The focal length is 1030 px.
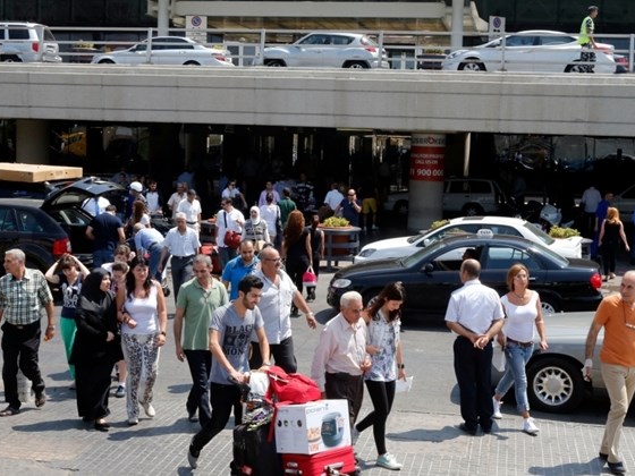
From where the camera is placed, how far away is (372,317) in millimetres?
8545

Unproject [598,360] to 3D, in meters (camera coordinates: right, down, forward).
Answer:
(2.81, 1.23, 10.40)

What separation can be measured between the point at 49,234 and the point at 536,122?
12.6 metres

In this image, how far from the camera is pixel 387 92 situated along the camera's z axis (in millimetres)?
24756

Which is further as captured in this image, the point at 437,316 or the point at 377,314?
the point at 437,316

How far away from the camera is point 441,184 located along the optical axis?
26180 millimetres

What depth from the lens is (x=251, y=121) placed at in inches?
1006

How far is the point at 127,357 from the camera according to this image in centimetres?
930

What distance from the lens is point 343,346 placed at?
8.19 metres

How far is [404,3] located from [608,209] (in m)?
17.7

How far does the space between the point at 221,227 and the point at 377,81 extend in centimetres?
870

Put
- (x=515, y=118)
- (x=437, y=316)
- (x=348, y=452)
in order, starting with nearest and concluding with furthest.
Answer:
(x=348, y=452), (x=437, y=316), (x=515, y=118)

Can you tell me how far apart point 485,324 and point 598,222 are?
13.3 metres

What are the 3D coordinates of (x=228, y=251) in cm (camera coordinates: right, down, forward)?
(-149, 22, 1726)

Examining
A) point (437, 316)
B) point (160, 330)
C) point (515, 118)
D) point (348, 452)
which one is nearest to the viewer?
point (348, 452)

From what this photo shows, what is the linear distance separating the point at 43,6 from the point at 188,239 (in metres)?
34.1

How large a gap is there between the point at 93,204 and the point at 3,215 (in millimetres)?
1641

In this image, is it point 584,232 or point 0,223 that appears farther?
point 584,232

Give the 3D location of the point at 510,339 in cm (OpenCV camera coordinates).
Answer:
(181, 95, 970)

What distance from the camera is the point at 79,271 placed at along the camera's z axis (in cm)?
1042

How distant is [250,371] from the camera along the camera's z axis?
27.5ft

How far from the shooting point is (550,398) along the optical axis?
10741 mm

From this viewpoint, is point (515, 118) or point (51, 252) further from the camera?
point (515, 118)
